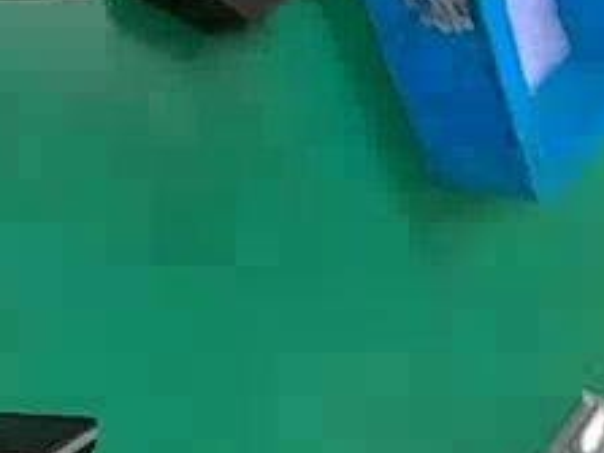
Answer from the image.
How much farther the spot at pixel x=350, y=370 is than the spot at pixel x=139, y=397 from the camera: 8.5 cm.
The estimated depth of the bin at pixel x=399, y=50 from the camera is 39.2 cm.
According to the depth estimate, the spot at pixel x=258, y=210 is 37.0 cm from the camera.
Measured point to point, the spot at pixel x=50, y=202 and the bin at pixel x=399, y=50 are 23.5 cm apart.
